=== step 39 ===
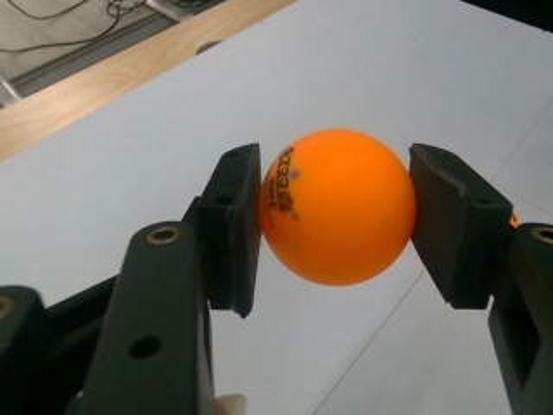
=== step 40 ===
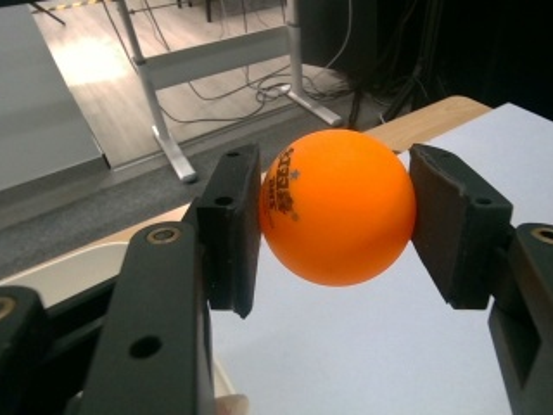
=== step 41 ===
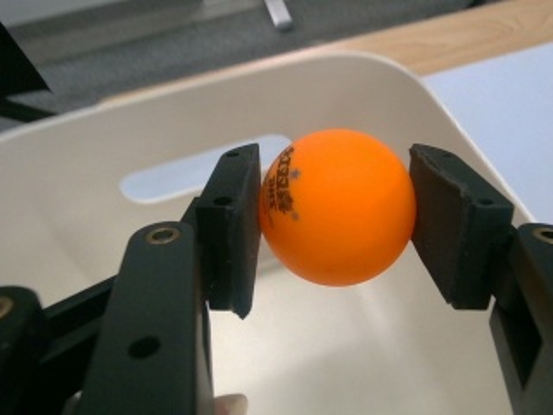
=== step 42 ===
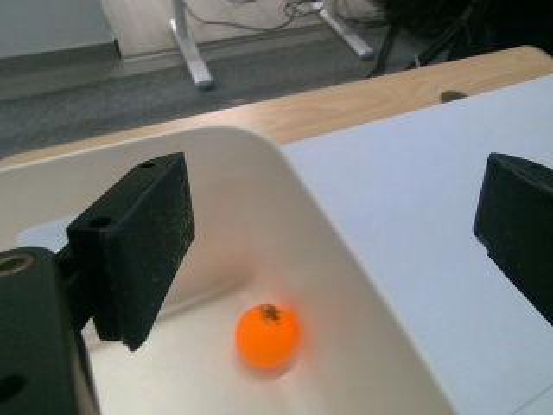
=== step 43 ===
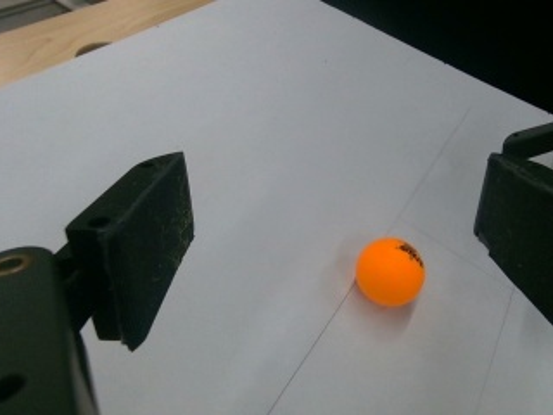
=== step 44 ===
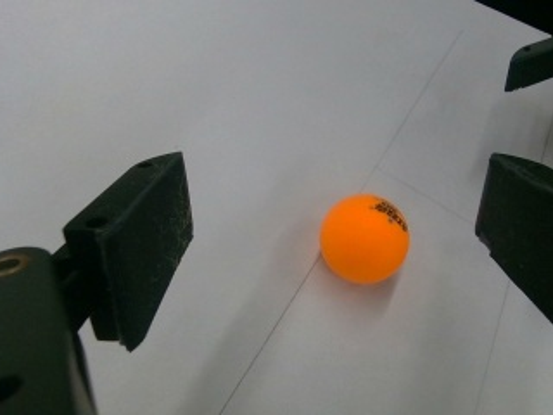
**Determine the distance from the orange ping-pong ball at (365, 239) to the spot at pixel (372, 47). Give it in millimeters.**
193 mm

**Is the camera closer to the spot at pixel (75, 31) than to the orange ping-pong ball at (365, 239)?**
No

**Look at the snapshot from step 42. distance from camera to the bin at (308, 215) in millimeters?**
175 mm

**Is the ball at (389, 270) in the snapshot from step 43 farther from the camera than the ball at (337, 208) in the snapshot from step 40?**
Yes

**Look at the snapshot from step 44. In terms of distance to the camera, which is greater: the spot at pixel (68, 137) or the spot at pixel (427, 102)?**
The spot at pixel (427, 102)

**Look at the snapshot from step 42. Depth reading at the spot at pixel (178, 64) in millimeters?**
1676 mm

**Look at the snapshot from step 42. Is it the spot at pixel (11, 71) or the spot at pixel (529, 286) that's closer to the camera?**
The spot at pixel (529, 286)

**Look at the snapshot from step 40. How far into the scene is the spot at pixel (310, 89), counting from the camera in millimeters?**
2278 mm

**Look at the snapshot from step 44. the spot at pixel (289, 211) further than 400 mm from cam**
No

